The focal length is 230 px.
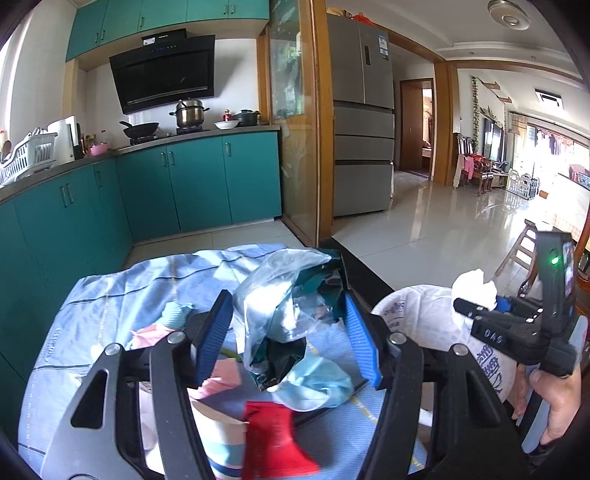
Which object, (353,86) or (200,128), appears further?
(200,128)

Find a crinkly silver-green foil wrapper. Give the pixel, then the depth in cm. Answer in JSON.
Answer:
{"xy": [280, 310], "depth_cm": 9.8}

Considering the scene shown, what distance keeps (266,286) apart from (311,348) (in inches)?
7.85

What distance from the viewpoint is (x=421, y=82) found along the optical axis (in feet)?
10.163

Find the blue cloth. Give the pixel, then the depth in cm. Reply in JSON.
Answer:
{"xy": [122, 292], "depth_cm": 35.3}

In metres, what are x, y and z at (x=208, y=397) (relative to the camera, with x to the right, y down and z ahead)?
(-0.087, 0.179, 0.196)

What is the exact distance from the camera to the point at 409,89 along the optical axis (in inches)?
138.05

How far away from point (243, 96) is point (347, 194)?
133.2 cm

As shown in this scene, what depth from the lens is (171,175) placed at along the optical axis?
1461mm

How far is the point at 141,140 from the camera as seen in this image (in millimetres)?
1400

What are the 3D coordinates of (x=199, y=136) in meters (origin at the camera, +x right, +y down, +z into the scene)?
(-0.615, -0.713, 1.417)

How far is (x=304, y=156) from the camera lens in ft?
4.311

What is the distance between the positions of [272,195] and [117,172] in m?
1.253

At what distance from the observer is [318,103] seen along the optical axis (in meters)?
1.014

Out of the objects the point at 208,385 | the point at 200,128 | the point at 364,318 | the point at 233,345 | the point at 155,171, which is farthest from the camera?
the point at 200,128

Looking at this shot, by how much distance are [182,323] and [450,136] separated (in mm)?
4378

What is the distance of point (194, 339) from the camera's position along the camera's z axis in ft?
0.244

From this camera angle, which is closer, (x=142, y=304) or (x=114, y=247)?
(x=142, y=304)

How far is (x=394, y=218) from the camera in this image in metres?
1.917
